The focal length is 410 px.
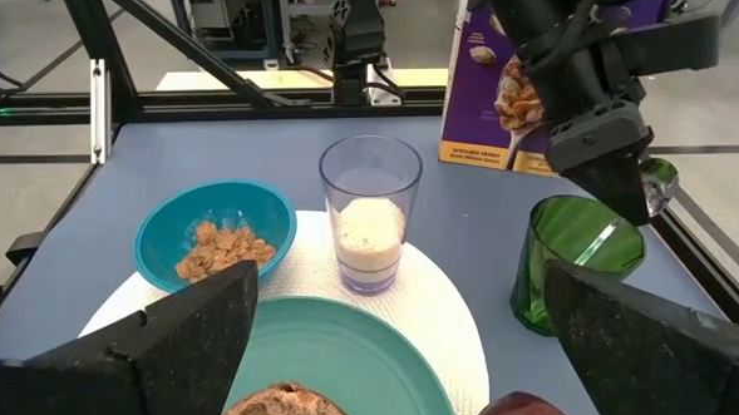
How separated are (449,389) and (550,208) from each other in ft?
0.587

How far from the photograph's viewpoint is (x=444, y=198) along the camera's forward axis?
52.6 centimetres

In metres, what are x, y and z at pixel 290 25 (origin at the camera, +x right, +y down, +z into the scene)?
(-0.566, -1.298, 2.859)

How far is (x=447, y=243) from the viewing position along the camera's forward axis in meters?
0.469

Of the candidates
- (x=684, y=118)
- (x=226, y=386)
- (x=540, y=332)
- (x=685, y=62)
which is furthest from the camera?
(x=684, y=118)

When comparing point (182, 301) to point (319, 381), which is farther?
point (319, 381)

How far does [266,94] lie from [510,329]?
0.494m

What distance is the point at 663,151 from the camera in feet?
6.742

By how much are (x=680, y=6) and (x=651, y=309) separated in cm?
449.4

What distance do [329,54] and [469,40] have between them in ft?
0.787

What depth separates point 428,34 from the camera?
3.226 meters

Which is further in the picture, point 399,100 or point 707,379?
point 399,100

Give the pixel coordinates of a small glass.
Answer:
(370, 210)

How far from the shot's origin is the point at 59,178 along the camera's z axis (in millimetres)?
1857

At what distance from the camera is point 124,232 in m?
0.465

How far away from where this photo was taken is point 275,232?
0.425 metres

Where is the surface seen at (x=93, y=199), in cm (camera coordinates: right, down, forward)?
(-35.3, -1.0, 50.5)

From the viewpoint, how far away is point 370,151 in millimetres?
359
